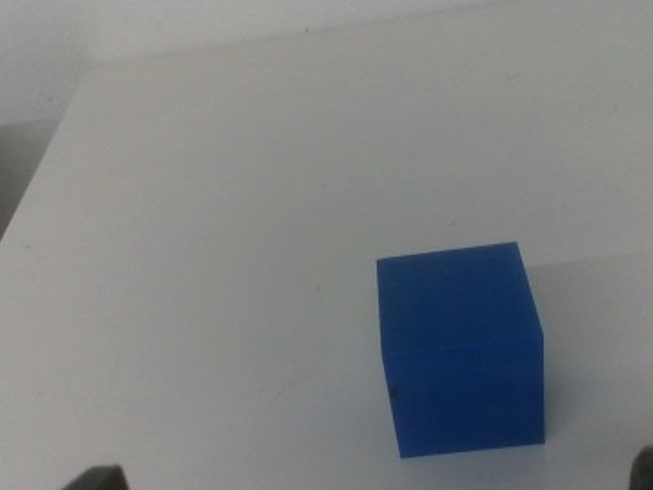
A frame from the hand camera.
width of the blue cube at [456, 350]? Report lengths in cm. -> 4.6
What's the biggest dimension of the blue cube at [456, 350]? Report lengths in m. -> 0.064
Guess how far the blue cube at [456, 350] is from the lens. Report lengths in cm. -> 23.2
